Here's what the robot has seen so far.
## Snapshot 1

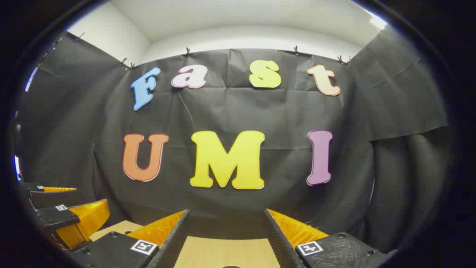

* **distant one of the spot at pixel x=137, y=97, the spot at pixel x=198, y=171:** the spot at pixel x=137, y=97
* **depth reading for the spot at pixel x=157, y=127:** 73.8cm
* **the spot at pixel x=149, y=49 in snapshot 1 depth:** 116.1cm
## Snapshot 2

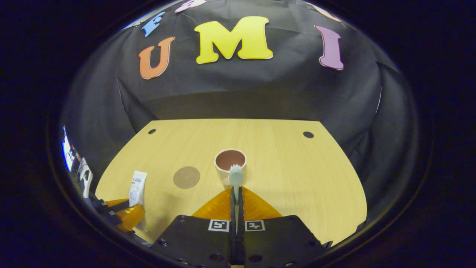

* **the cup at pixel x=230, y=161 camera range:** 30.8cm
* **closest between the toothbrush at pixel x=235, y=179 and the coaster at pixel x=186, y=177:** the toothbrush
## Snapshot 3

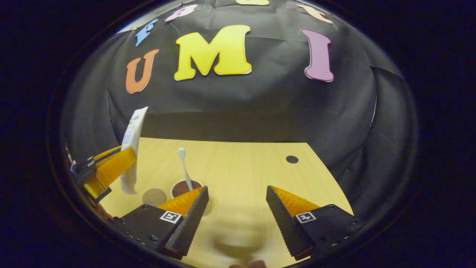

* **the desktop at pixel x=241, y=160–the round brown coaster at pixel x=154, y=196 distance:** 35.0cm
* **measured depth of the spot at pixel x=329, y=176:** 31.9cm
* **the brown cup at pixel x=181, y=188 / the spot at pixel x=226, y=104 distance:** 37.4cm
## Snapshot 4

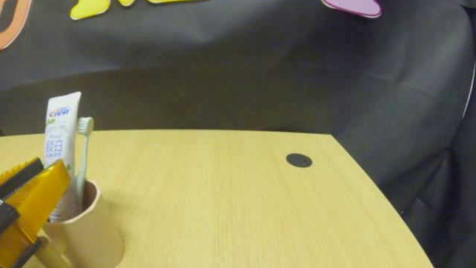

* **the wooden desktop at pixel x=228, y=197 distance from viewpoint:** 33.7cm
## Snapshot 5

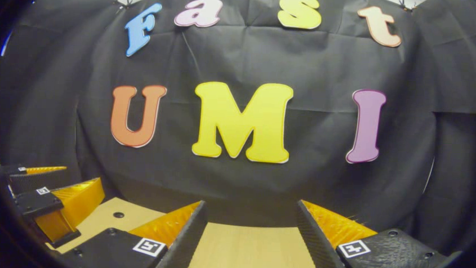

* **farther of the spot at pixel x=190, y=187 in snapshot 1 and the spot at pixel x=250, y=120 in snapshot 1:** the spot at pixel x=250, y=120 in snapshot 1
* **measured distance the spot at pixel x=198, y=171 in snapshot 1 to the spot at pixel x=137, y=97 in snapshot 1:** 74.5cm
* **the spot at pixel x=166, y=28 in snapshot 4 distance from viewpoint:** 43.5cm
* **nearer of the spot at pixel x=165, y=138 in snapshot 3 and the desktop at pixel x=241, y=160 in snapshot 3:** the desktop at pixel x=241, y=160 in snapshot 3
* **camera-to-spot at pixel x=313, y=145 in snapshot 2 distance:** 41.6cm
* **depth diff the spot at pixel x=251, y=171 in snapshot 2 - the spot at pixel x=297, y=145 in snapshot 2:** -8.1cm
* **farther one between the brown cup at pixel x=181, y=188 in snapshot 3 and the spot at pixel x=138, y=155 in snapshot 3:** the spot at pixel x=138, y=155 in snapshot 3
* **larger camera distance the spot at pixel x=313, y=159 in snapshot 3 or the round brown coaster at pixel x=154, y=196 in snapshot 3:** the spot at pixel x=313, y=159 in snapshot 3
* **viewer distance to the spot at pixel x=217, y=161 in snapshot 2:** 27.5cm
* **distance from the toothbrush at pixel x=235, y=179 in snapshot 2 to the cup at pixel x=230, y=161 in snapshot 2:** 16.7cm
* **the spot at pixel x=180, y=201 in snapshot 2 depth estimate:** 25.2cm
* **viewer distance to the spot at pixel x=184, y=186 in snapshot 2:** 29.4cm
